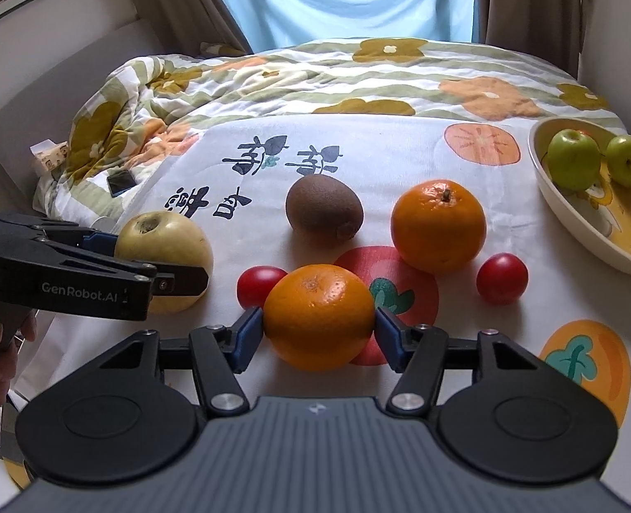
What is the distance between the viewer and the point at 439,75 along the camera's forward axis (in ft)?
2.440

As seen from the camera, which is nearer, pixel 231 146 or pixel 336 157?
pixel 336 157

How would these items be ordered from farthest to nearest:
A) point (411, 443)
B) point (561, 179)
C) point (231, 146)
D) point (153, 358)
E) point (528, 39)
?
point (528, 39), point (231, 146), point (561, 179), point (153, 358), point (411, 443)

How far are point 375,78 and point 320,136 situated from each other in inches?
25.31

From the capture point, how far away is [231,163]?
0.306 m

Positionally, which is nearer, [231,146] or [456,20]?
[231,146]

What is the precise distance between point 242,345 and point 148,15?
1.863m

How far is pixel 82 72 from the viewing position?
822 mm

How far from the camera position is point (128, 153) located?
782 millimetres

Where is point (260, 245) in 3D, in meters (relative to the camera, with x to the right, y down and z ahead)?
(-0.041, -0.008, 0.230)

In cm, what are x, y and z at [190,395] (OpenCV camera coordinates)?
(-7.2, 8.1, 15.5)

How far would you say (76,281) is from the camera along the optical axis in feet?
0.301

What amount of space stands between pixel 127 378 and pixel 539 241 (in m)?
0.247

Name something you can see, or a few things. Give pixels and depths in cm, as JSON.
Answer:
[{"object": "brown kiwi", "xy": [324, 210], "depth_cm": 19.9}, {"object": "white printed cloth", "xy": [374, 159], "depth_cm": 26.9}, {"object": "phone", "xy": [120, 183], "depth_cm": 70.7}, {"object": "cream bowl", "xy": [560, 207], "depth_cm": 16.5}, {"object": "flowered quilt", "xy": [394, 76], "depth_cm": 77.3}]

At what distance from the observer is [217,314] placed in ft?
0.653

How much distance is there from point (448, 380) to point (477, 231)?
0.279 feet

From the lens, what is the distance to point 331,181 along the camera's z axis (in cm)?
21.2

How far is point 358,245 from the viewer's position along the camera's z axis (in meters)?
0.213
